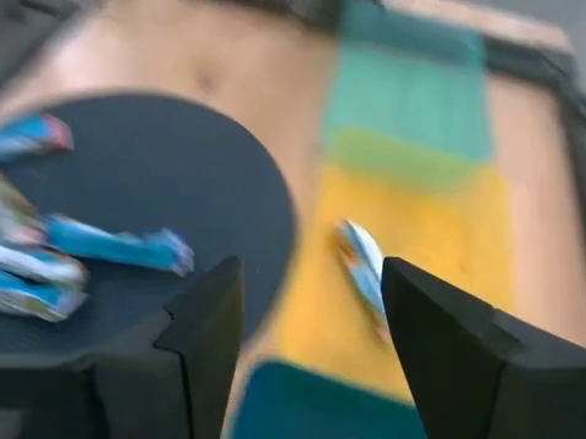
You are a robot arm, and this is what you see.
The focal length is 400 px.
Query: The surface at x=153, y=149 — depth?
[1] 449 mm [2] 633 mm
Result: [1] 449 mm
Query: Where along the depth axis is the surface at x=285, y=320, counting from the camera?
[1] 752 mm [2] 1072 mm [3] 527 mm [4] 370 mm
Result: [4] 370 mm
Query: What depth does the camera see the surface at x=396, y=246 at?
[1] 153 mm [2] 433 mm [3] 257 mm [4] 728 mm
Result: [2] 433 mm
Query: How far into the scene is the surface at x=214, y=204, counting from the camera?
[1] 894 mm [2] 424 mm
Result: [2] 424 mm
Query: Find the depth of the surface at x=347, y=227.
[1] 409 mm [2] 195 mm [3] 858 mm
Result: [1] 409 mm
